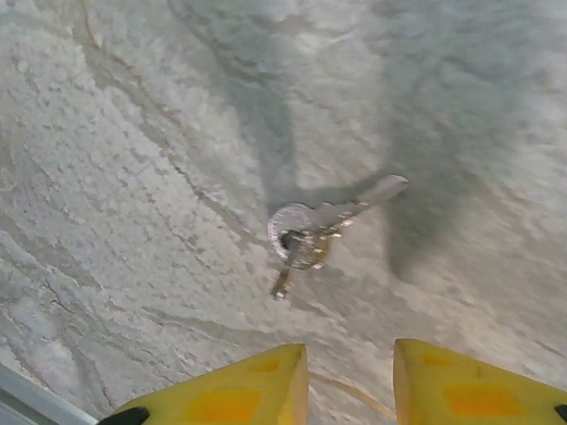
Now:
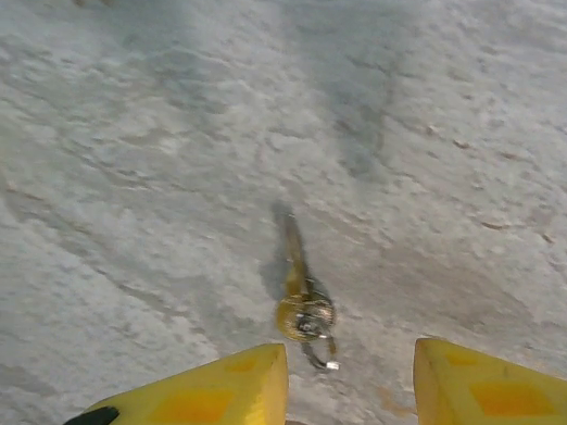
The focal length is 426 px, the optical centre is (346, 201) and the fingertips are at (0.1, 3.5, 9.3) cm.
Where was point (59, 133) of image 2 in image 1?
out of view
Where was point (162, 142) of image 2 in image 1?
[300, 36]
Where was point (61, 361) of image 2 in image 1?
[109, 254]
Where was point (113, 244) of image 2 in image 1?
[203, 142]
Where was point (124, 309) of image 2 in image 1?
[196, 219]
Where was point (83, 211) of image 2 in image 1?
[176, 94]
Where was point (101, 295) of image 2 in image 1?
[174, 196]
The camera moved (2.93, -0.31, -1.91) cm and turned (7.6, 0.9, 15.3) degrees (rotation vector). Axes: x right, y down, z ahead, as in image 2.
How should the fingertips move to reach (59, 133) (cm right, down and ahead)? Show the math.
Match in image 1: out of view, so can't triangulate
Estimated depth ≈ 11.1 cm
Right of the camera = (x - centre x) · depth / focal length = (59 - 346) · 11.1 / 426 = -7.5 cm
Down from the camera = (y - centre y) · depth / focal length = (133 - 201) · 11.1 / 426 = -1.8 cm
Offset = (right, down, depth) - fingertips = (-7.5, -1.8, 11.1) - (0.1, 3.5, 9.3) = (-7.6, -5.3, 1.8) cm
Is that point where the fingertips would close? no
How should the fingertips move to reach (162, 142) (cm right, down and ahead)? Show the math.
Match in image 1: (300, 36)
Lens distortion: small
With the camera's turn undone = (300, 36) rotated by (-7.6, -0.9, -15.3) degrees = (262, 115)
Shift in x = 262 - 162 = 100 px
Pixels from centre = 262 - 346 = -84 px
Depth = (focal length · move right - pixels from centre · move ahead) / shift = (426 · 2.93 - (-84) · (-1.91)) / 100 = (1248.18 - 160.44) / 100 = 1087.74 / 100 = 10.9 cm
Right of the camera = (x - centre x) · depth / focal length = (162 - 346) · 10.9 / 426 = -4.7 cm
Down from the camera = (y - centre y) · depth / focal length = (142 - 201) · 10.9 / 426 = -1.5 cm
Offset = (right, down, depth) - fingertips = (-4.7, -1.5, 10.9) - (0.1, 3.5, 9.3) = (-4.8, -5.0, 1.6) cm
Is that point where the fingertips would close? no
